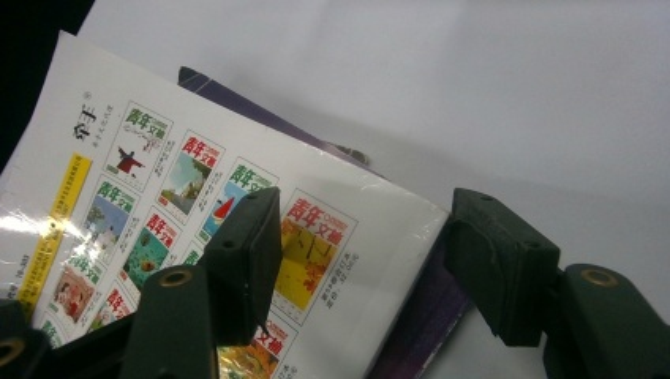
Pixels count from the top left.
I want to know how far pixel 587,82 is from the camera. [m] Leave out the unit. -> 0.111
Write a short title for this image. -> Gripper over stacked reading material
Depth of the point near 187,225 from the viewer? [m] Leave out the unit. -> 0.133
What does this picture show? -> Two black gripper fingers are held over a white surface where a glossy white book or magazine, printed with rows of small colorful covers and Chinese text, lies on top of a purple item.
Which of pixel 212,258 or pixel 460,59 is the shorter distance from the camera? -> pixel 212,258
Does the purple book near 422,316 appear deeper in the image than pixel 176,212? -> no
